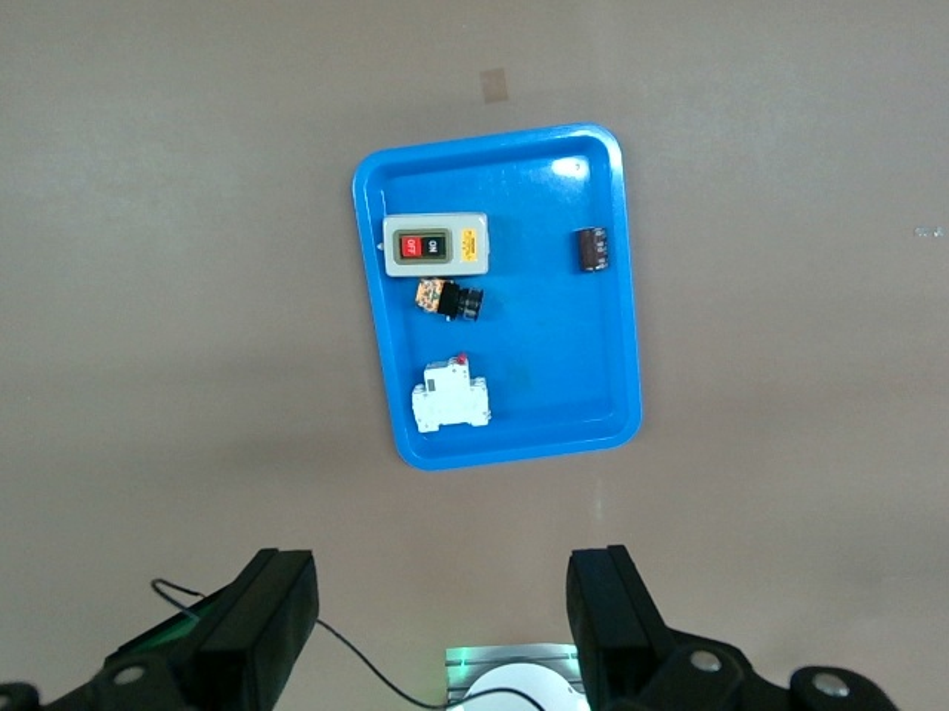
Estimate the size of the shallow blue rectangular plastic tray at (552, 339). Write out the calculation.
Real size ≈ 33.1 cm
Edge pixels: (482, 138), (524, 458)
Size in the image = √((524 − 482)² + (458 − 138)²) = 323 px
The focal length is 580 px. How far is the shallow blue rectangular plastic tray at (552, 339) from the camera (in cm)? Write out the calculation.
Distance = focal length × real size / size in the image = 580 × 33.1 / 323 = 59.4 cm
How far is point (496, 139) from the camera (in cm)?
55.5
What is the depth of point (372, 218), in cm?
56.8
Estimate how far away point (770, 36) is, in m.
0.552
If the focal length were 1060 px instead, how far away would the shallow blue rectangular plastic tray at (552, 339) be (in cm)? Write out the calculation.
Distance = focal length × real size / size in the image = 1060 × 33.1 / 323 = 108.6 cm
